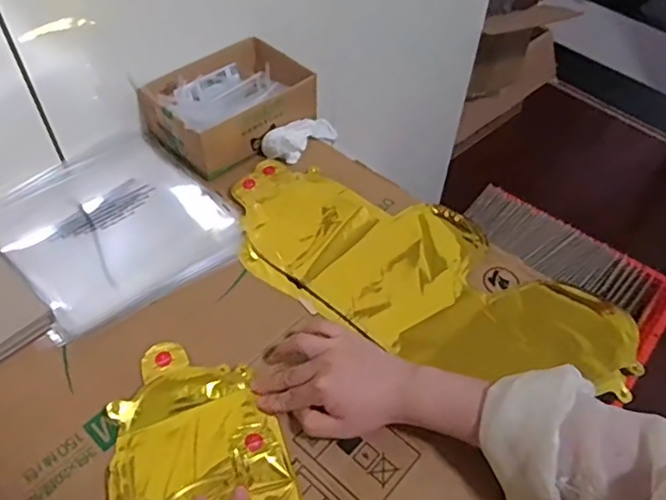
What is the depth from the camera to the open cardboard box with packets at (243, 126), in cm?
73.2
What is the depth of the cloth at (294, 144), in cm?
72.3
